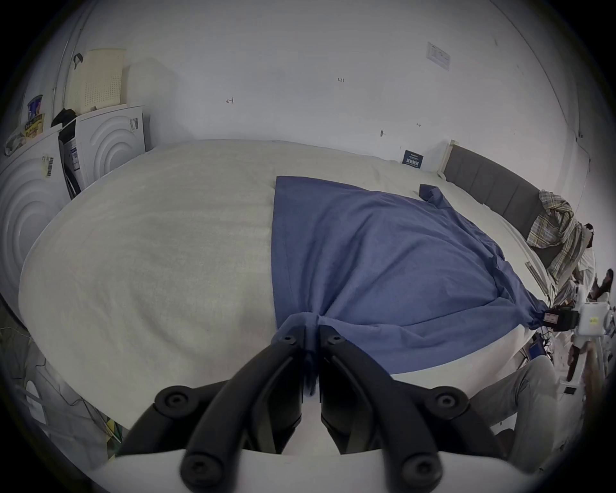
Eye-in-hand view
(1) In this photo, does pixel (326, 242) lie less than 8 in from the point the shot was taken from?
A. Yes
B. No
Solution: B
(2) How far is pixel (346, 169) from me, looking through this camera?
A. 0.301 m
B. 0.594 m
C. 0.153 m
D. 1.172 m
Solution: B
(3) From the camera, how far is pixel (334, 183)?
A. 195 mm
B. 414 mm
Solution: B
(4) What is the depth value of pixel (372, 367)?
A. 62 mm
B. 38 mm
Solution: A
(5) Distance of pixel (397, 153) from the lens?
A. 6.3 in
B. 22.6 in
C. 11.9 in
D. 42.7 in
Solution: D
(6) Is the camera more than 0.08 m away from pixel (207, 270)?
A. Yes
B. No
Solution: A
